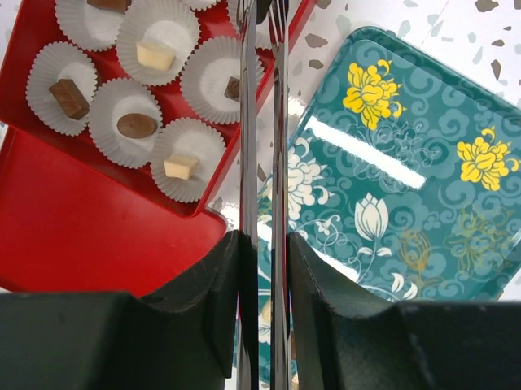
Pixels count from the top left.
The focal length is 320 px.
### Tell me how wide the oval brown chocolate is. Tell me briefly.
Maybe 24 mm.

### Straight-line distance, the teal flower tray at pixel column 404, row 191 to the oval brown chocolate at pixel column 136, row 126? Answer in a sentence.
The distance is about 270 mm.

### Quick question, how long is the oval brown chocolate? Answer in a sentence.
It comes to about 40 mm.

